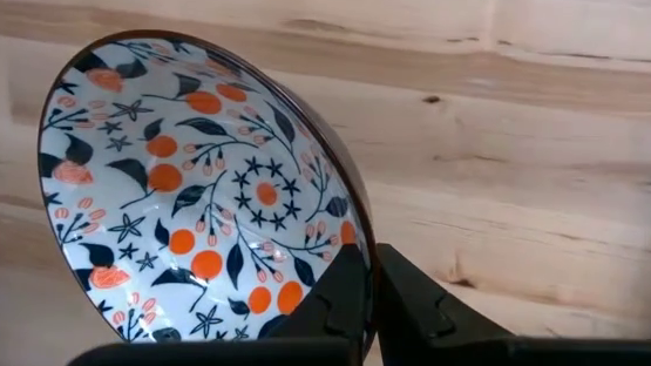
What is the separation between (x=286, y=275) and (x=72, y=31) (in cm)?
14.4

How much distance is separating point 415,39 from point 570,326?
5.68 inches

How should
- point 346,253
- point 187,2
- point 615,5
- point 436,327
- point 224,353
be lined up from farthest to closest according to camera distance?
1. point 187,2
2. point 615,5
3. point 346,253
4. point 436,327
5. point 224,353

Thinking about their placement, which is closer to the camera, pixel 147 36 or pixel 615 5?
pixel 147 36

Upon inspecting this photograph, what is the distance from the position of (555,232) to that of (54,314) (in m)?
0.27

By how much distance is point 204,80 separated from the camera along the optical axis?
0.12 metres

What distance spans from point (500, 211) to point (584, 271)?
46mm

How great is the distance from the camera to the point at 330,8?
152 mm

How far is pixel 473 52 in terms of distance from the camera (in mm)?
147

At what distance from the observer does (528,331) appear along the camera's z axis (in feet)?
0.56

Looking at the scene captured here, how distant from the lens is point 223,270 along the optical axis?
14.7 centimetres

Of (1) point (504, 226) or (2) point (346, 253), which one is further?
(1) point (504, 226)

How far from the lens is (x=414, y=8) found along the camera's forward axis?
0.15 metres

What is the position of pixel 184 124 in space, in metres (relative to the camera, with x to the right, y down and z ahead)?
(-0.050, -0.020, 0.136)

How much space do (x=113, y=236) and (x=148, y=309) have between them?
0.099ft

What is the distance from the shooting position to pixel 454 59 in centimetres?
14.9

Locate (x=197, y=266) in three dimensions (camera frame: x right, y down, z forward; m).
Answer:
(-0.049, 0.033, 0.147)

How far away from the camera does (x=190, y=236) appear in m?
0.15

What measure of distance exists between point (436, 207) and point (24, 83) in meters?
0.20

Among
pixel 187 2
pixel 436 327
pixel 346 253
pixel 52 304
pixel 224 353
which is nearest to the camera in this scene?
pixel 224 353

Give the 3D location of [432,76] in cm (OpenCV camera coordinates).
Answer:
(4.2, -4.2, 15.2)

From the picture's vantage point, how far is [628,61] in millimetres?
139

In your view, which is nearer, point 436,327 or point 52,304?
point 436,327
